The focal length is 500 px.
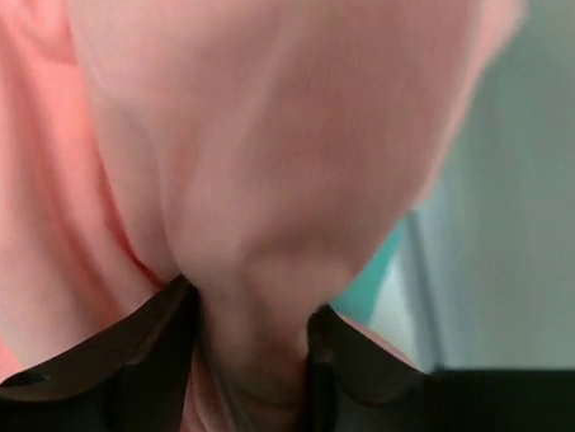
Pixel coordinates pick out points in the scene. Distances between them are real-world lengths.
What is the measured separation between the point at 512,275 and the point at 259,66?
0.16 m

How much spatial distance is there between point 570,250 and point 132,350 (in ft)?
0.70

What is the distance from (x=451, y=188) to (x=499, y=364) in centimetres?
9.0

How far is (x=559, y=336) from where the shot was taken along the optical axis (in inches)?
9.45

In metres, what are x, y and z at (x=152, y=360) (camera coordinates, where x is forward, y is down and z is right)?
(0.088, 0.026, -0.024)

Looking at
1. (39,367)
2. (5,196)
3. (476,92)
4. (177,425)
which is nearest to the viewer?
(39,367)

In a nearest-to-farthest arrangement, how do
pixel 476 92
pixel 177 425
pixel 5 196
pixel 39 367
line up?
pixel 39 367 → pixel 177 425 → pixel 5 196 → pixel 476 92

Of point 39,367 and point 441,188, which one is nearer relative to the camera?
point 39,367

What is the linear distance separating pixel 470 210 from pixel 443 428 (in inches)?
7.66

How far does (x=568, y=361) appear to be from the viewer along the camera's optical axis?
0.24 metres

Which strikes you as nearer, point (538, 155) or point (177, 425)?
point (177, 425)

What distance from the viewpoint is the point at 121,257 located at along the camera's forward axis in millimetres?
138

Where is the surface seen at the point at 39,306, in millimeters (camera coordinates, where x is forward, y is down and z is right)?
(132, 25, -68)

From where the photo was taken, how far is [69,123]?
145 millimetres

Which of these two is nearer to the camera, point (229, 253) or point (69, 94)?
point (229, 253)

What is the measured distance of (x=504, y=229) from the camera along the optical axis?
8.72 inches

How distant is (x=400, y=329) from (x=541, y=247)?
0.07 m

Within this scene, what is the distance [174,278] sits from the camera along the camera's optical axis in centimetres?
13.3

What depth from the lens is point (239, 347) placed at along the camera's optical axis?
0.400 ft

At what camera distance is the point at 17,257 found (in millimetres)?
131

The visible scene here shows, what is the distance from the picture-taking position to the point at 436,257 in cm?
21.6

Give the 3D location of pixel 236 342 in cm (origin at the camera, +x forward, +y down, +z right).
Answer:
(12.2, 3.1, -1.3)

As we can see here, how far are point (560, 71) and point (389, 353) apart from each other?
0.18 m
